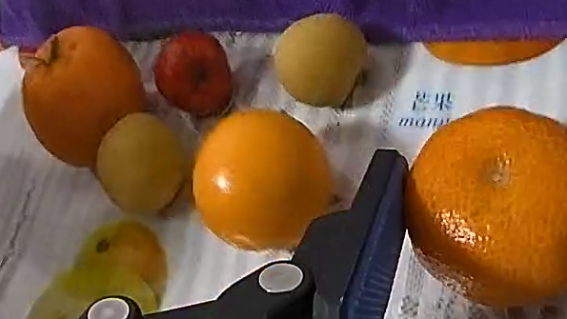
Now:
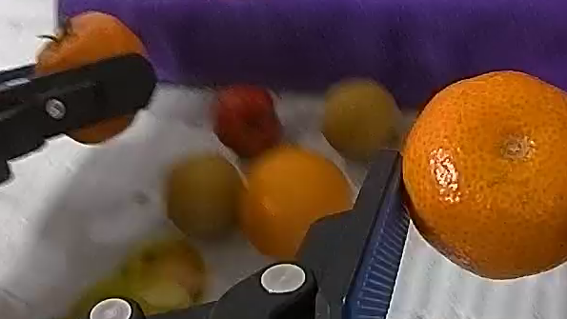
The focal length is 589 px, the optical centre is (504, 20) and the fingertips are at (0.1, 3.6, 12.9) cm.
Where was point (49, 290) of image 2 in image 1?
out of view
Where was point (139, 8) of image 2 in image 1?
out of view
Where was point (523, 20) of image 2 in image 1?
out of view
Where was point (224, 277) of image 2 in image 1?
[182, 261]
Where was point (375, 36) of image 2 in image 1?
out of view
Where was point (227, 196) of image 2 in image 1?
[176, 164]
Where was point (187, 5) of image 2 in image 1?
out of view
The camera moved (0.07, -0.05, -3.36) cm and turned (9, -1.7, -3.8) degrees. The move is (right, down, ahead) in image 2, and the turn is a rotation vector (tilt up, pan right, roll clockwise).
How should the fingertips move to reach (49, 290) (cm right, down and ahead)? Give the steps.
In image 1: out of view, so can't triangulate
Estimated depth ≈ 14.8 cm
Right of the camera ≈ -16.5 cm
Down from the camera ≈ 9.8 cm
From the fingertips = (right, down, depth) - fingertips = (-16.5, 9.8, 14.8) - (0.1, 3.6, 12.9) = (-16.6, 6.2, 1.9) cm
If I closed now, would that point be between the fingertips? no
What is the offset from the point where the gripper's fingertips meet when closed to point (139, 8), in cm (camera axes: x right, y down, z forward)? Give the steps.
In image 1: out of view, so can't triangulate
Estimated depth ≈ 21.0 cm
Right of the camera ≈ -15.1 cm
Down from the camera ≈ -0.5 cm
From the fingertips = (right, down, depth) - fingertips = (-15.1, -0.5, 21.0) - (0.1, 3.6, 12.9) = (-15.2, -4.1, 8.1) cm
If I closed now, would that point be between the fingertips? no
